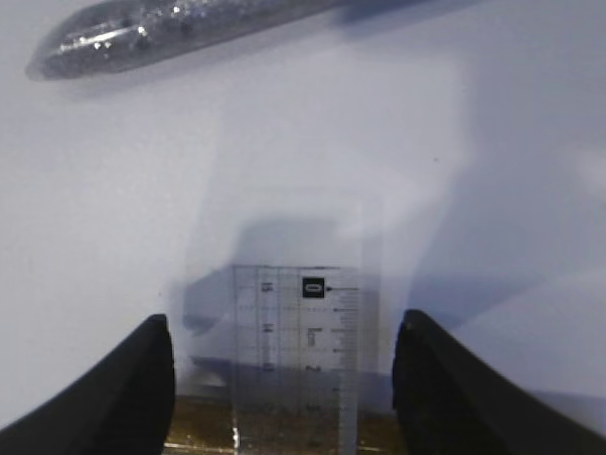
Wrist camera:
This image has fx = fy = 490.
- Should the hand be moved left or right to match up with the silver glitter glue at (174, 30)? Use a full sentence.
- Relative to the end effector, the silver glitter glue at (174, 30) falls on the left.
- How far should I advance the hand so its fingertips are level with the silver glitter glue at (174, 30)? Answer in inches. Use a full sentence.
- Along where the gripper points, the separation between its tips and the silver glitter glue at (174, 30) is 0.5 inches.
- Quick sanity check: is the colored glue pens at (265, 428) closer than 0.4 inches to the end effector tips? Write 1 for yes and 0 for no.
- 0
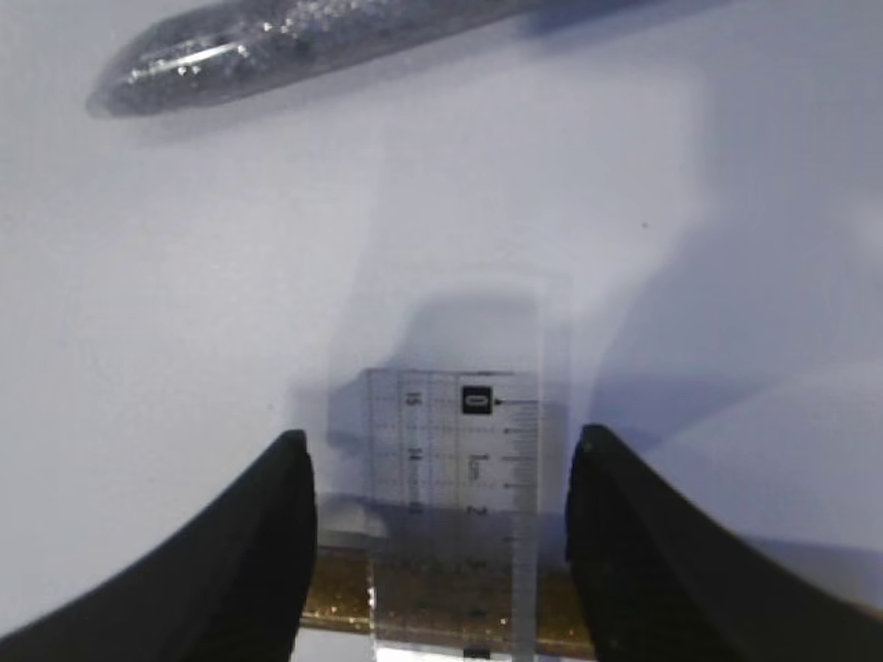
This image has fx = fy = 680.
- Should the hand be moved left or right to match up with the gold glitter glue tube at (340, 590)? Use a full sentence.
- Relative to the end effector, the gold glitter glue tube at (340, 590) falls on the left.
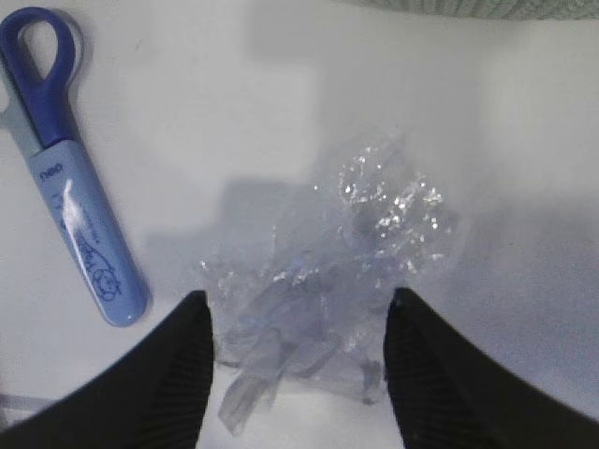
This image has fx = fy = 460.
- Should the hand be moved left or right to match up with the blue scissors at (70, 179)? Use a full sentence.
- Relative to the end effector, the blue scissors at (70, 179) falls on the left.
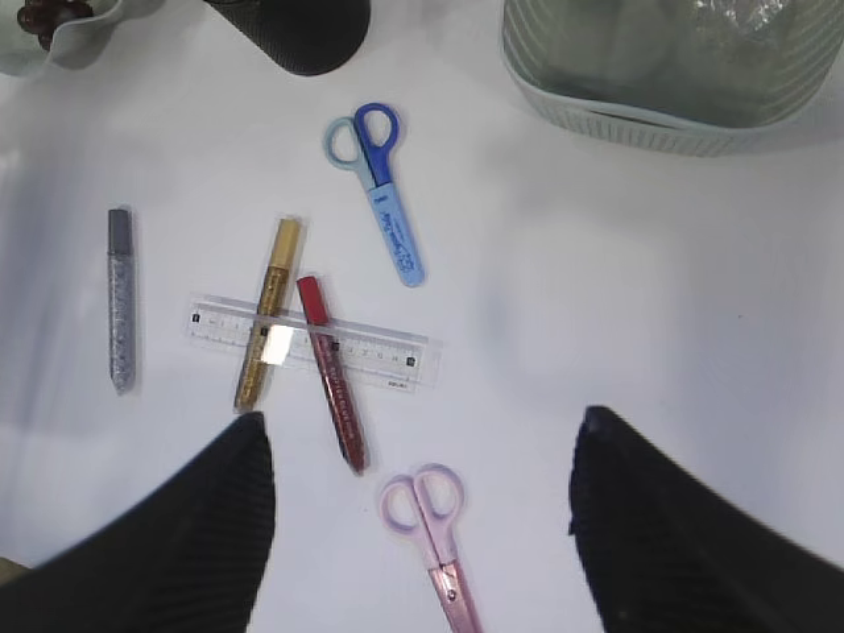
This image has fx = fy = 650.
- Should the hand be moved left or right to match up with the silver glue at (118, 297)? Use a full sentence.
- Relative to the end effector, the silver glue at (118, 297) falls on the left.
